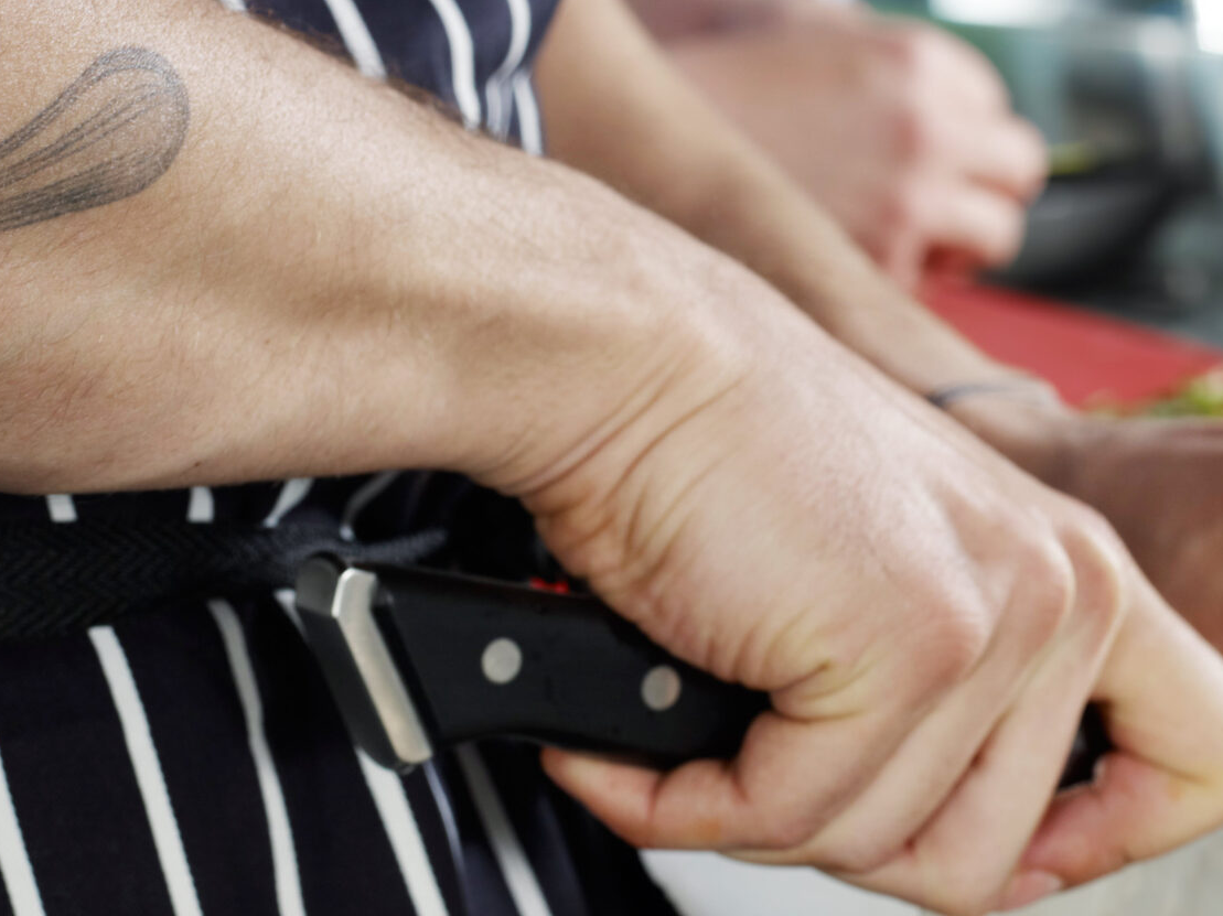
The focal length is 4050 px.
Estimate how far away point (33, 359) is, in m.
0.513
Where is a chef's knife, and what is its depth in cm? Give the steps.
Location: (517, 670)
Edge pixels: (303, 631), (1087, 772)
Size in the image = √((1087 − 303)² + (772 − 631)²) = 797 px
True size ≈ 11.3 cm
Depth = focal length × true size ÷ size in the image = 4050 × 11.3 ÷ 797 = 57.4 cm
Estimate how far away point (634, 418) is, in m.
0.555
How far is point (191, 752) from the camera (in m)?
0.568
